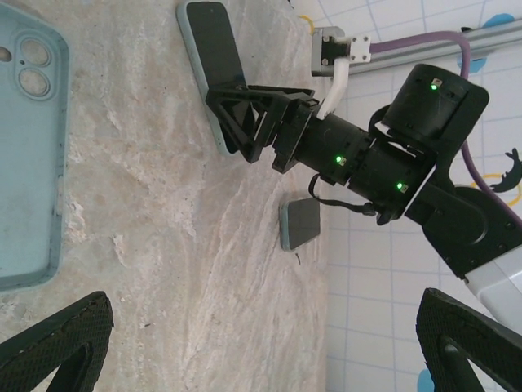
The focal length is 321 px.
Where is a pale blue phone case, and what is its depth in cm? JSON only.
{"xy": [28, 156], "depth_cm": 18.0}
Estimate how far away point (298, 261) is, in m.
0.517
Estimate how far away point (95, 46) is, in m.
0.218
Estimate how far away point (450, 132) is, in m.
0.253
